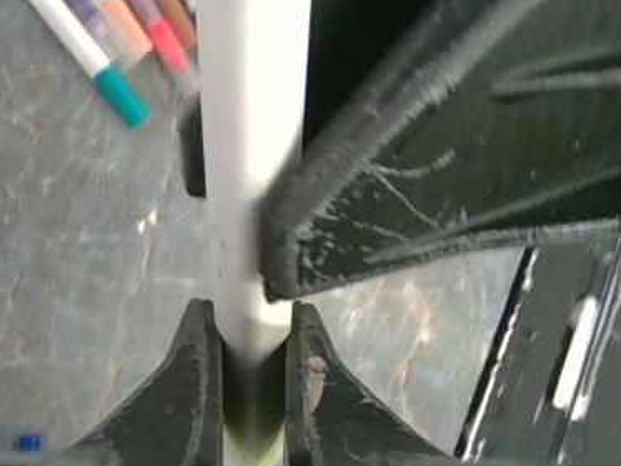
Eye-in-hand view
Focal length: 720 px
Of the surface at [483, 115] and the surface at [84, 0], the one farther from the camera is the surface at [84, 0].
Of the surface at [297, 272] and the surface at [84, 268], the one farther from the camera is the surface at [84, 268].
Of the surface at [415, 358] and the surface at [408, 94], the one farther from the camera is the surface at [415, 358].
